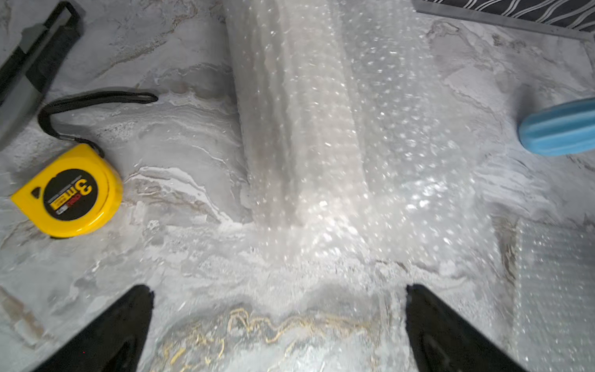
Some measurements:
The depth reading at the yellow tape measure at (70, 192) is 18.2 centimetres.
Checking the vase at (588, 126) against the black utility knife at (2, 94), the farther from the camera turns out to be the vase.
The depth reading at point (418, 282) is 30.2 centimetres.
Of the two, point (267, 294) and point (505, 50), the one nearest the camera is point (267, 294).
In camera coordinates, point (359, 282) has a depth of 28.0 centimetres.
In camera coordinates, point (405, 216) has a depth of 21.1 centimetres.
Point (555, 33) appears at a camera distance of 43.7 centimetres.
